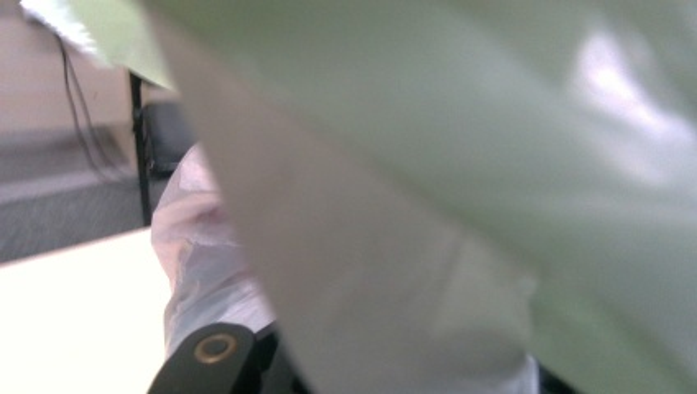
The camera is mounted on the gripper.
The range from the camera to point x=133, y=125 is 874 millimetres.
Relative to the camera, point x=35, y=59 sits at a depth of 1049 millimetres.
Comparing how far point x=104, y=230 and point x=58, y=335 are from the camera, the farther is point x=104, y=230.
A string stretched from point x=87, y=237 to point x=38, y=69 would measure 532 millimetres.
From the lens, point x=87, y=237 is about 1169 millimetres away.
